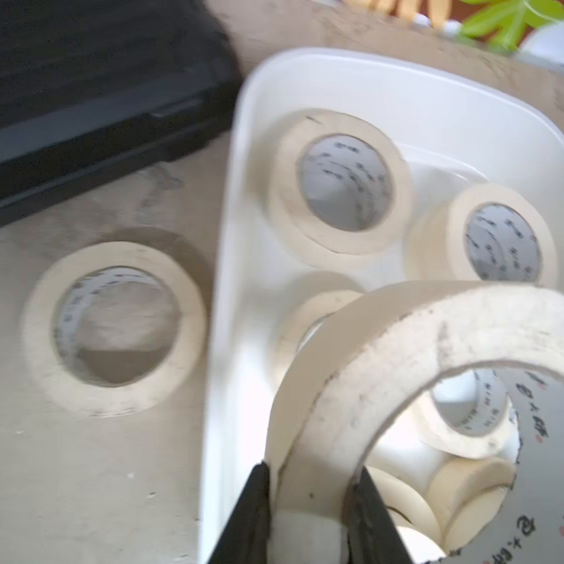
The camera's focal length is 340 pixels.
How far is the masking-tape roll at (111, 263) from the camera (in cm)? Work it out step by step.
True size ≈ 11.5 cm
Edge pixels: (98, 244), (129, 413)
Size in the image = √((129 − 98)² + (413 − 244)²) = 172 px
Depth = focal length × true size / size in the image = 340 × 11.5 / 172 = 22.7 cm
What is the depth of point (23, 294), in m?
0.26
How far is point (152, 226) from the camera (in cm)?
29.3
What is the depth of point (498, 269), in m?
0.34
